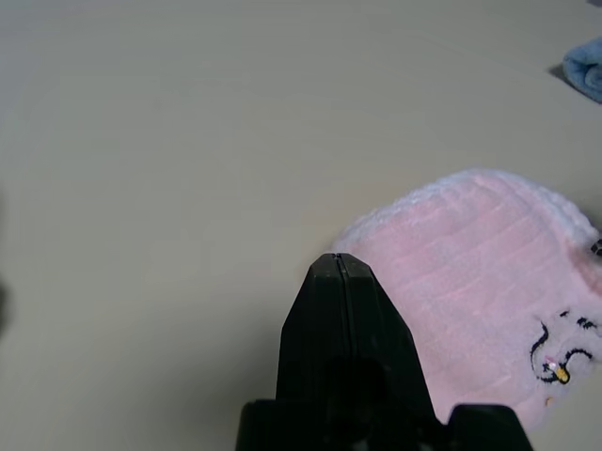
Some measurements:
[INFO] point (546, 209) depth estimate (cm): 20.7
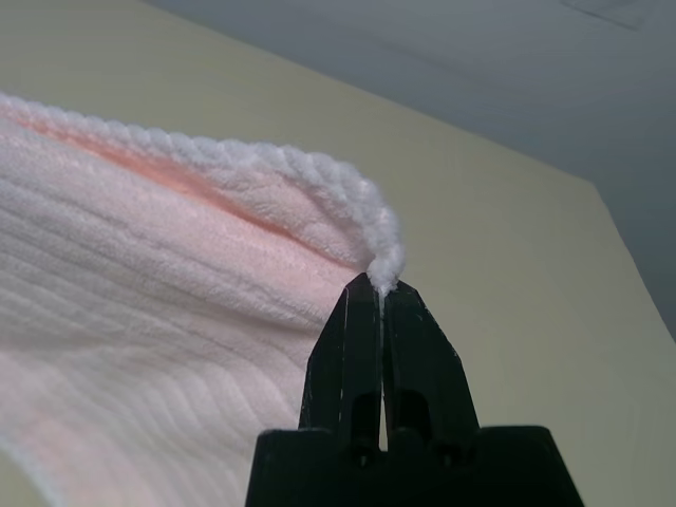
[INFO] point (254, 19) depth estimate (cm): 124.5
